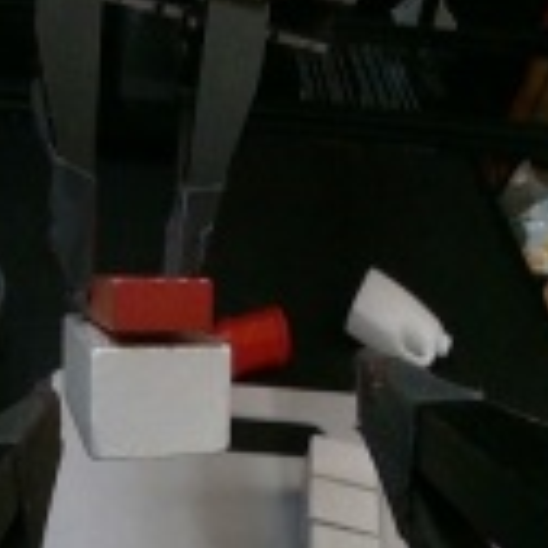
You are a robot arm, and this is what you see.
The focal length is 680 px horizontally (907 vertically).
Q1. Where along the depth axis is the surface at (206,519), counting from the camera?
A1. ~40.0 centimetres

Q2. From where this photo was taken, how far away is the surface at (332,363)?
A2. ~51.3 centimetres

Q3. How far away does the surface at (271,441) sit from the point where this was shot?
A3. ~44.8 centimetres

